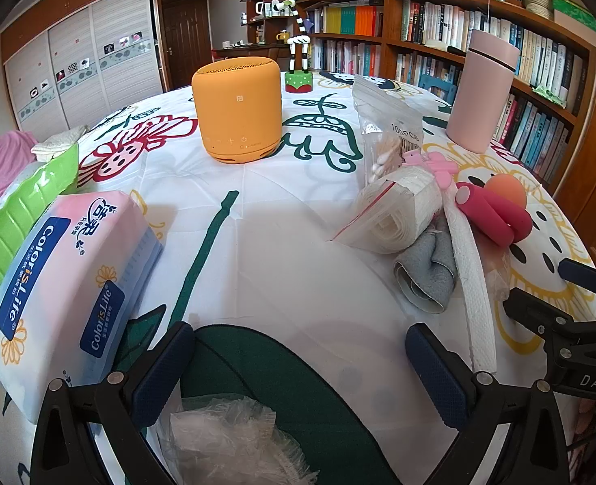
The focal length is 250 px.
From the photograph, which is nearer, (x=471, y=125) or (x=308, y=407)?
(x=308, y=407)

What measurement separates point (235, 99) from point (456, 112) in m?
0.262

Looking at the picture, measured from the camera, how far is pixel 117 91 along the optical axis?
2.129 meters

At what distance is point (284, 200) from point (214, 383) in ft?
0.393

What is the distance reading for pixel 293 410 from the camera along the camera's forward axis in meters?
0.086

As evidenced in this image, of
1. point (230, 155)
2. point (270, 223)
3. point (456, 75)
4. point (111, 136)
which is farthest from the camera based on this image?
point (456, 75)

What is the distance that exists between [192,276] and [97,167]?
0.240 metres

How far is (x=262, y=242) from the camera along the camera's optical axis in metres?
0.144

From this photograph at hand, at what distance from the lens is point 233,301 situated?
0.392 ft

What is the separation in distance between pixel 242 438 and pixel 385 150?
17.9cm

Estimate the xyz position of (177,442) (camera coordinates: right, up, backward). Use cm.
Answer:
(-5.1, -8.2, -7.0)

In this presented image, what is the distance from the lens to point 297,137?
230 millimetres

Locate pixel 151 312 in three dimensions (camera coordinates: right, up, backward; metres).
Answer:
(-0.078, -0.037, -0.113)

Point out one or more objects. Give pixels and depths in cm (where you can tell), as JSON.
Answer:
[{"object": "orange speaker", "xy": [238, 109], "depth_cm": 15.8}, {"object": "green tray", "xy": [10, 227]}, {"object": "crumpled clear plastic cap", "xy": [238, 446]}, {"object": "white foam strip", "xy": [473, 283], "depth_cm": 9.3}, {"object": "pink tissue pack", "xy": [67, 283]}, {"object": "grey cloth", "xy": [428, 271], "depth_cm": 10.6}]

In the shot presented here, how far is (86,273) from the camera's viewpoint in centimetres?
7.8

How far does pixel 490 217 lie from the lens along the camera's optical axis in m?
0.116

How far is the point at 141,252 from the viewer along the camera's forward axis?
0.378 feet

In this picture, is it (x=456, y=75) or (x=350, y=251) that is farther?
(x=456, y=75)
